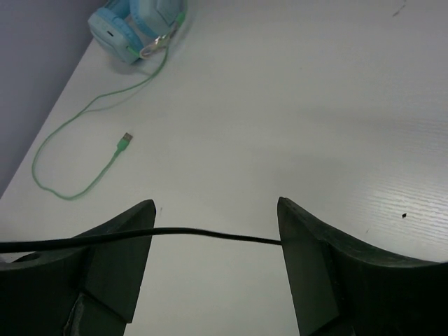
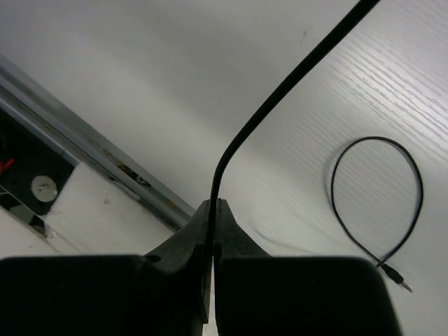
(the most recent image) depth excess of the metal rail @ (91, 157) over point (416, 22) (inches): 3.0
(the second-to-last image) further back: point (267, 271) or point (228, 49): point (228, 49)
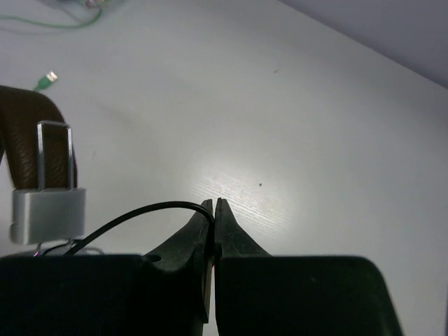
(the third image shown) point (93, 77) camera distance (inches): 18.8
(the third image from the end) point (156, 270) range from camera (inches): 13.3
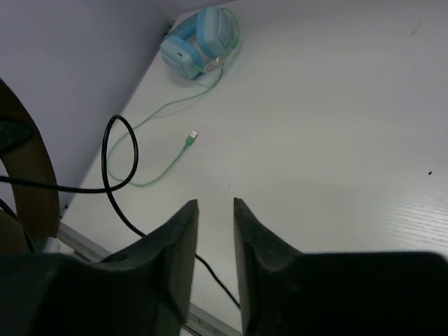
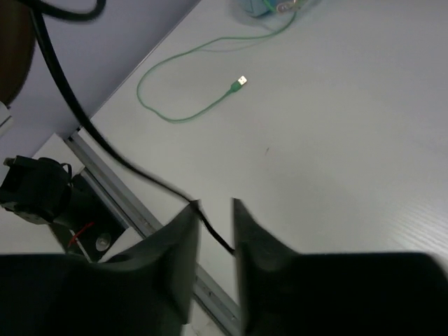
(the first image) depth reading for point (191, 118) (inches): 16.2
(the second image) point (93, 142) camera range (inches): 11.3
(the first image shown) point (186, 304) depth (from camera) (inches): 12.0
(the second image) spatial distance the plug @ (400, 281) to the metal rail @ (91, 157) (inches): 12.9
